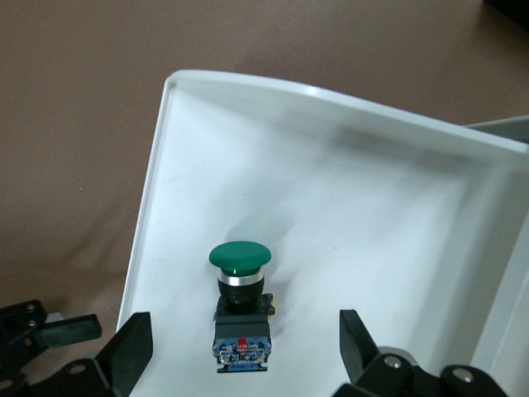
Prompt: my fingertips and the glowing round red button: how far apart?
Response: Not in the image

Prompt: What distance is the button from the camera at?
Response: 0.201 metres

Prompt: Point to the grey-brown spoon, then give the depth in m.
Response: Not in view

